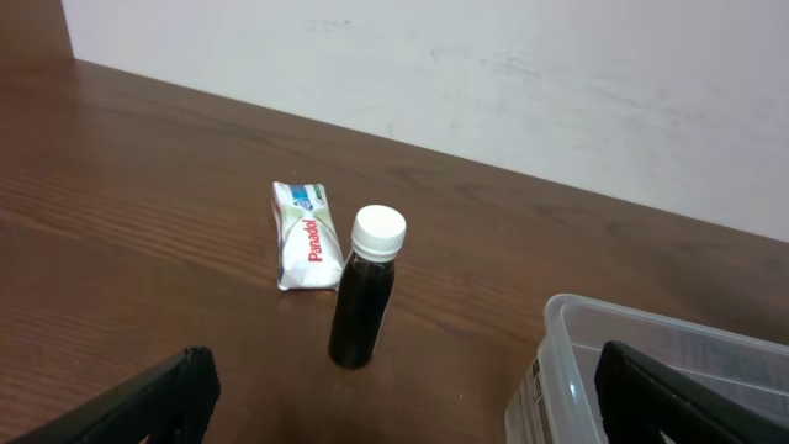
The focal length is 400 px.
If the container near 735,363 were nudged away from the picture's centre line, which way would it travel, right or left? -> Right.
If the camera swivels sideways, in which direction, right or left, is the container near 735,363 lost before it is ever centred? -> Left.
